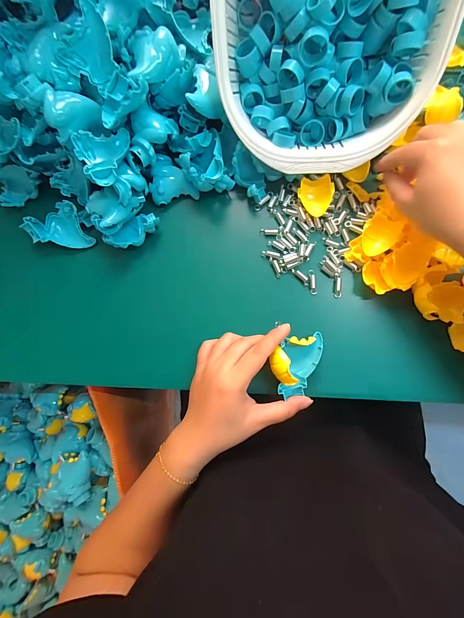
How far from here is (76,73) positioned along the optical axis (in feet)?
0.95

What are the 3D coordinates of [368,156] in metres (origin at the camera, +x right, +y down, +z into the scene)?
(0.145, -0.162, 0.302)

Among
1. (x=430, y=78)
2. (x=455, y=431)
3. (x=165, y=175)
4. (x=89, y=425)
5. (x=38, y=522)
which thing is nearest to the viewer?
(x=430, y=78)

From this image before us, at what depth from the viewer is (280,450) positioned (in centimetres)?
33.3

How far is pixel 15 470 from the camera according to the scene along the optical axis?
59.2cm

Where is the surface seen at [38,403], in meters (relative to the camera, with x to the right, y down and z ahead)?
(-0.360, 0.175, 0.530)

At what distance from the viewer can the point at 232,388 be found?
279 mm

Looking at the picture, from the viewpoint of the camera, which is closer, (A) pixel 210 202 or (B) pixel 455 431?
(A) pixel 210 202

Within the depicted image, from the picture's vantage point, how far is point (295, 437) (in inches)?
13.31

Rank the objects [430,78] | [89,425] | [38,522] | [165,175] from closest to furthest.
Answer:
[430,78] < [165,175] < [89,425] < [38,522]

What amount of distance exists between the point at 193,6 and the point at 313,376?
43.5 cm

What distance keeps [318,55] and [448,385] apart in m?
0.37

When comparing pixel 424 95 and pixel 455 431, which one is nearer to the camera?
pixel 424 95

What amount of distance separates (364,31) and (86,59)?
27.7cm

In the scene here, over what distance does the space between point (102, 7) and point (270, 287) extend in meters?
0.34

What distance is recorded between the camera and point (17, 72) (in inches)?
11.21

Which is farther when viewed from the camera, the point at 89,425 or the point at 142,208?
the point at 89,425

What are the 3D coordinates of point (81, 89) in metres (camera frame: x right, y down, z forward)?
(-0.160, -0.234, 0.304)

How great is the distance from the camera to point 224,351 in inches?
12.07

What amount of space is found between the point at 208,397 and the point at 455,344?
0.28 m

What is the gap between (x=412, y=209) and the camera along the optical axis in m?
0.26

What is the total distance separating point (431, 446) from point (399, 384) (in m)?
1.12

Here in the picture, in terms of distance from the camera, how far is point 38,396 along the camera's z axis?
1.746 ft
